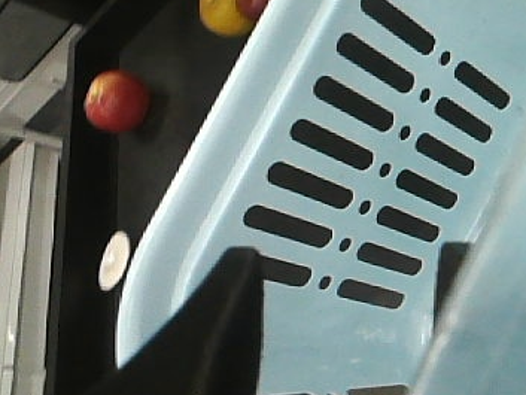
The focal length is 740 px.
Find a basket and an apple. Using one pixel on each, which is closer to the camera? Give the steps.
Basket: at (380, 94), depth: about 26.9 cm
Apple: at (116, 99), depth: about 106.6 cm
Comparison: 26.9 < 106.6
Answer: basket
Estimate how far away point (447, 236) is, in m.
0.325
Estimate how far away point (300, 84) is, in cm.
24.3
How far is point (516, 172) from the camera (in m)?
0.078
